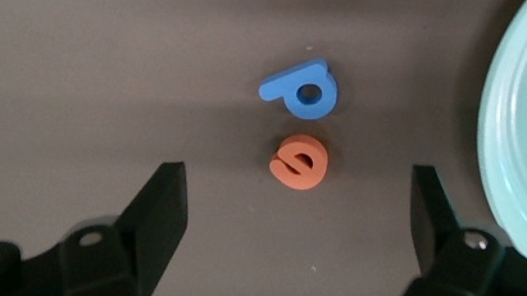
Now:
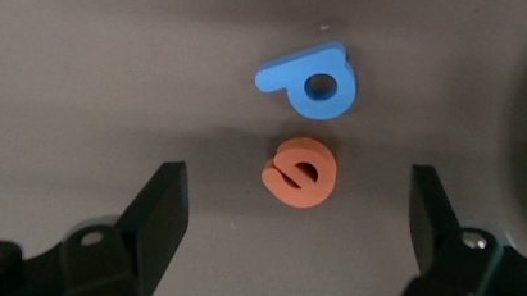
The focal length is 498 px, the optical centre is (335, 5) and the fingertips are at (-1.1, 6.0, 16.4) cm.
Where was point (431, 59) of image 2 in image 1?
[394, 66]
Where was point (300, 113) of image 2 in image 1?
[295, 115]
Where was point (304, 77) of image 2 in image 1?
[296, 87]
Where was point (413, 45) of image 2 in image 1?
[379, 57]
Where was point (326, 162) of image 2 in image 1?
[319, 152]
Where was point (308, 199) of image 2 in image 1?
[306, 182]
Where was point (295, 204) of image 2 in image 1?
[297, 187]
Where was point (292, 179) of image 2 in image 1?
[293, 167]
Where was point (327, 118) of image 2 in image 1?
[316, 118]
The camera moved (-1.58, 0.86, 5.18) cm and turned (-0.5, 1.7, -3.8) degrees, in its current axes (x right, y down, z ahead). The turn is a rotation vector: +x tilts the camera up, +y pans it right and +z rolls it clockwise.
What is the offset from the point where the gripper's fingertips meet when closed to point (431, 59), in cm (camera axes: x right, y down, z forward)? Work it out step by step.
In image 1: (394, 66)
Lens distortion: small
Without the rotation = (394, 66) rotated by (0.5, -1.7, 3.8) degrees = (375, 65)
Disparity in x = 375 - 431 = -56 px
Pixels from centre = 375 - 335 = 40 px
Depth = (focal length * move right - pixels from centre * move ahead) / disparity = (498 * (-1.58) - 40 * 5.18) / (-56) = (-786.84 - 207.2) / (-56) = -994.04 / (-56) = 17.8 cm
Right of the camera = (x - centre x) * depth / focal length = (431 - 335) * 17.8 / 498 = 3.4 cm
Down from the camera = (y - centre y) * depth / focal length = (59 - 5) * 17.8 / 498 = 1.9 cm
Offset = (right, down, depth) - fingertips = (3.4, 1.9, 17.8) - (-1.1, 6.0, 16.4) = (4.5, -4.1, 1.4) cm
Between the fingers? no
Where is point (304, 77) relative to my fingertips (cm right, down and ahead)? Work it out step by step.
In image 1: (296, 87)
Lens distortion: small
Without the rotation = (296, 87) rotated by (0.5, -1.7, 3.8) degrees = (276, 80)
Disparity in x = 276 - 304 = -28 px
Pixels from centre = 276 - 335 = -59 px
Depth = (focal length * move right - pixels from centre * move ahead) / disparity = (498 * (-1.58) - (-59) * 5.18) / (-28) = (-786.84 - (-305.62)) / (-28) = -481.22 / (-28) = 17.2 cm
Right of the camera = (x - centre x) * depth / focal length = (304 - 335) * 17.2 / 498 = -1.1 cm
Down from the camera = (y - centre y) * depth / focal length = (77 - 5) * 17.2 / 498 = 2.5 cm
Offset = (right, down, depth) - fingertips = (-1.1, 2.5, 17.2) - (-1.1, 6.0, 16.4) = (0.0, -3.5, 0.8) cm
Between the fingers? no
